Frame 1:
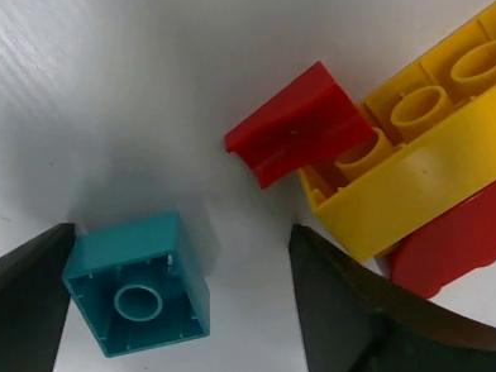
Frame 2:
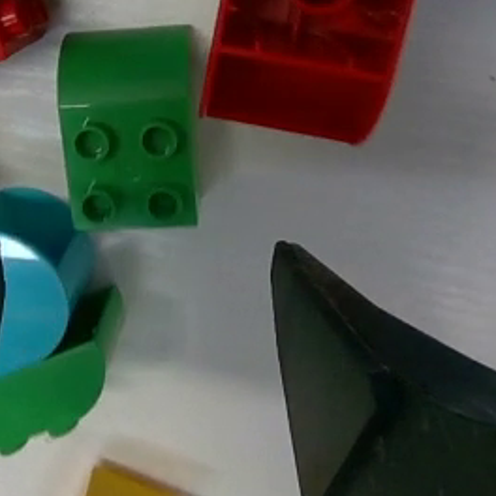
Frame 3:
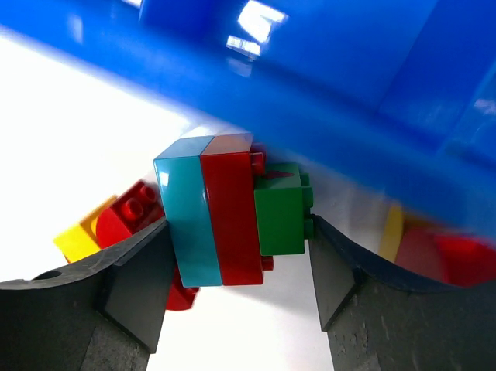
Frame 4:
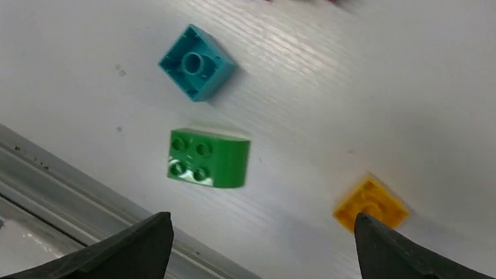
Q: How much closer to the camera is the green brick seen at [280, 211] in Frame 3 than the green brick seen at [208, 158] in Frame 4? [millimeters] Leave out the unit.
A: 96
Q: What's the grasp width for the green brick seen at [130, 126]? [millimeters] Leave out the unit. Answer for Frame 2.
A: 32
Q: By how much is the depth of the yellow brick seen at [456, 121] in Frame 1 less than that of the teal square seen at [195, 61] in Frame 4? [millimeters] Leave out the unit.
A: 110
